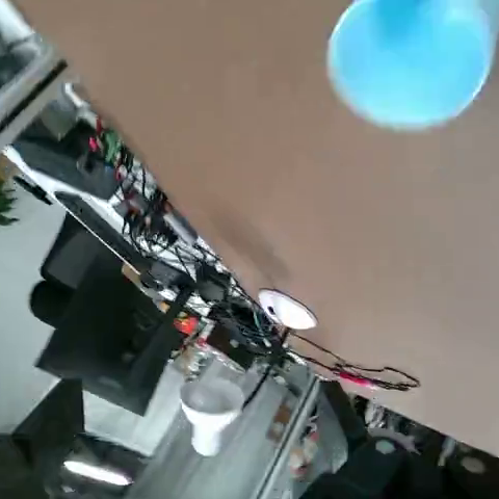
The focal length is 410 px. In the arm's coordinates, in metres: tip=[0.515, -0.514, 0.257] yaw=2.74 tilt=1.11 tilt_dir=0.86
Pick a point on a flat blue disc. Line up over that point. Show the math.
Flat blue disc: pixel (411, 57)
Going straight down, the gripper lands at: (401, 57)
Offset right in the picture ≈ 0.005 m
Offset up in the picture ≈ 0.000 m
Picture right, in the arm's axes = (cos(yaw), sin(yaw)) = (cos(2.74), sin(2.74)) = (-0.920, 0.391)
Picture up, in the arm's axes = (-sin(yaw), cos(yaw)) = (-0.391, -0.920)
Move = offset right × picture right + offset up × picture up = 0.005 × (-0.920, 0.391) + 0.000 × (-0.391, -0.920) = (-0.005, 0.002) m
New position = tip + move = (0.515, -0.514) + (-0.005, 0.002) = (0.510, -0.512) m
Distance to move = √((-0.005)² + 0.002²) = 0.005 m
Lined up already (within 0.02 m)? 0.005 < 0.02, so yes
